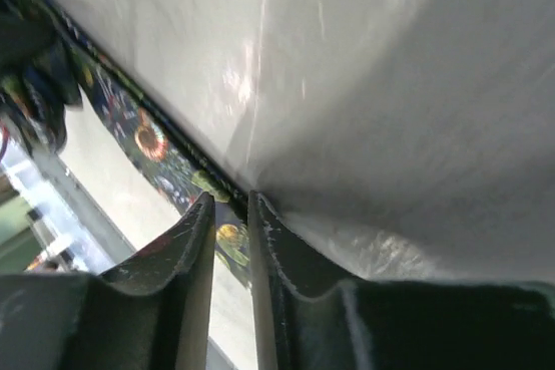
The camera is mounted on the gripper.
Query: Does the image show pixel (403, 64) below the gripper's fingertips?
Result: no
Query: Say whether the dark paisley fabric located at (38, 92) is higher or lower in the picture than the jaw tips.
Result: higher
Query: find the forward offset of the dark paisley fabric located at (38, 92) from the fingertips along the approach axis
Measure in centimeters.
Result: 6.3
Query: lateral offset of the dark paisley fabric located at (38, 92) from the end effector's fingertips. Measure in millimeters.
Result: left by 96
